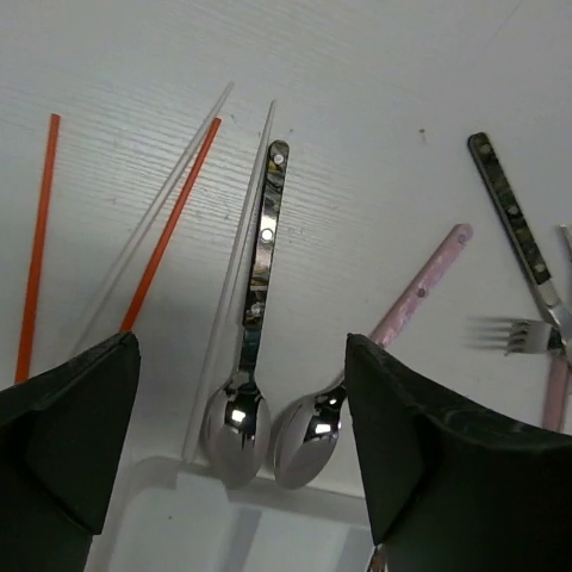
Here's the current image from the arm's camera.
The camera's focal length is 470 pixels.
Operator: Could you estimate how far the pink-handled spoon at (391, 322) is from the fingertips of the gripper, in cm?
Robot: about 18.8 centimeters
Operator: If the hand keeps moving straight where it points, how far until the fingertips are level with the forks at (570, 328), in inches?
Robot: about 4.3 inches
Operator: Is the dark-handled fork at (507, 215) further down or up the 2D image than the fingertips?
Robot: up
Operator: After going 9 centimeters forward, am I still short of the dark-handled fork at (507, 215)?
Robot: yes
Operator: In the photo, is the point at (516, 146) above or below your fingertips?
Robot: above
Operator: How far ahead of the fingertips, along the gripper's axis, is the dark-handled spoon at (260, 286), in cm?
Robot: about 10.2 centimeters
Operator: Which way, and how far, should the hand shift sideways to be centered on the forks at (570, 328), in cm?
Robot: right by 23.0 centimeters
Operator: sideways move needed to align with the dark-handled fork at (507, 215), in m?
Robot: right by 0.175 meters
